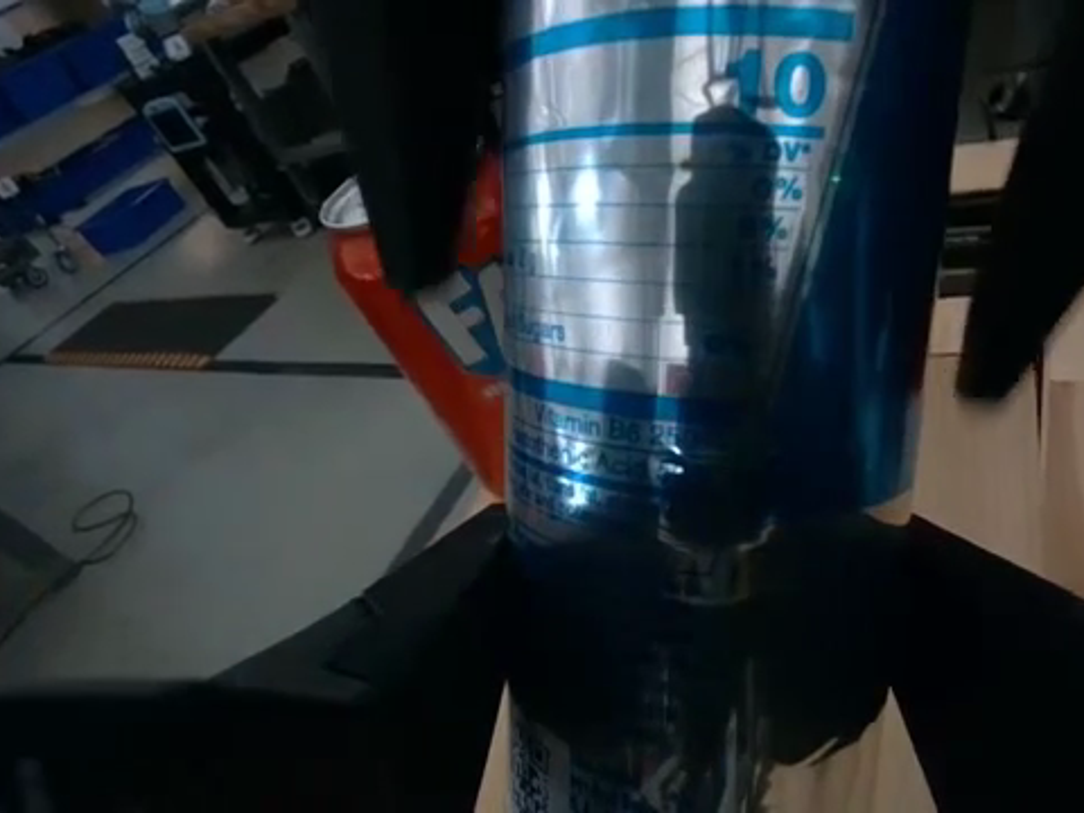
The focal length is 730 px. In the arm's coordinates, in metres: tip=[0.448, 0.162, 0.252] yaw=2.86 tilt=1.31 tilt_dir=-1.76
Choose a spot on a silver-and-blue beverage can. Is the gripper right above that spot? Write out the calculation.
Silver-and-blue beverage can: pixel (687, 294)
Where the gripper would land: (693, 540)
Gap right in the picture ≈ 0.012 m
Gap up in the picture ≈ -0.015 m (measured in the arm's xy plane; from this camera angle, the point appears above the landing spot)
Picture right, in the arm's axes = (cos(yaw), sin(yaw)) = (cos(2.86), sin(2.86)) = (-0.961, 0.278)
Picture up, in the arm's axes = (-sin(yaw), cos(yaw)) = (-0.278, -0.961)
Move = gap right * picture right + gap up * picture up = 0.012 * (-0.961, 0.278) + (-0.015) * (-0.278, -0.961) = (-0.007, 0.018) m
Target = tip + move = (0.448, 0.162) + (-0.007, 0.018) = (0.441, 0.180) m
Distance to move = sqrt((-0.007)^2 + 0.018^2) = 0.019 m
Lined up (within 0.02 m)? 0.019 < 0.02, so yes
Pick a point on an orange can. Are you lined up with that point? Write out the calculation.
Orange can: pixel (423, 317)
Where the gripper would land: (693, 540)
Gap right in the picture ≈ -0.075 m
Gap up in the picture ≈ 0.114 m
Picture right, in the arm's axes = (cos(yaw), sin(yaw)) = (cos(2.86), sin(2.86)) = (-0.961, 0.278)
Picture up, in the arm's axes = (-sin(yaw), cos(yaw)) = (-0.278, -0.961)
Move = gap right * picture right + gap up * picture up = -0.075 * (-0.961, 0.278) + 0.114 * (-0.278, -0.961) = (0.040, -0.130) m
Target = tip + move = (0.448, 0.162) + (0.040, -0.130) = (0.488, 0.032) m
Distance to move = sqrt(0.040^2 + (-0.130)^2) = 0.136 m
Lined up (within 0.02 m)? 0.136 >= 0.02, so no
